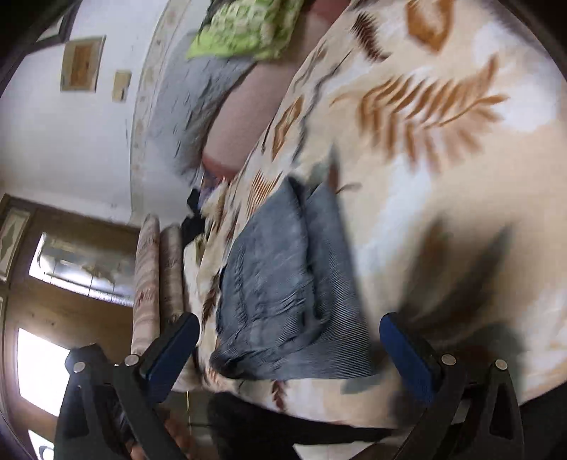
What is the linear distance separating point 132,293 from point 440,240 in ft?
4.91

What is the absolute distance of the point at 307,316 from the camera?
176mm

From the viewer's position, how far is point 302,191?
24.2 centimetres

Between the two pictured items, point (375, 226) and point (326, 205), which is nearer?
point (375, 226)

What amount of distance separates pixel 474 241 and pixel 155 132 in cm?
104.2

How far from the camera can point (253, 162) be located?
552mm

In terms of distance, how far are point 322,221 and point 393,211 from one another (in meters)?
0.07

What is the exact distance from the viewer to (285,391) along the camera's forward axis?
0.23 m

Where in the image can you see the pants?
(284,283)

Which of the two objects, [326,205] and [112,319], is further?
[112,319]

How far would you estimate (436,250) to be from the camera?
4.37 inches

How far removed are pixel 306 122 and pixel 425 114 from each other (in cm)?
22.9

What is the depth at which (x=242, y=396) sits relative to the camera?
1.100 ft

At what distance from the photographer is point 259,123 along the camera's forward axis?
60.1cm

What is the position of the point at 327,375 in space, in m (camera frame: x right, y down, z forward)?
(0.033, 0.104, 0.156)

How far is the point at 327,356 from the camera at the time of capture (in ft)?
0.52

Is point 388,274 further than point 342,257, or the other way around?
point 342,257

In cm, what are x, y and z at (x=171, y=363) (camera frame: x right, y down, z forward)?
(-5.0, 4.9, 7.4)
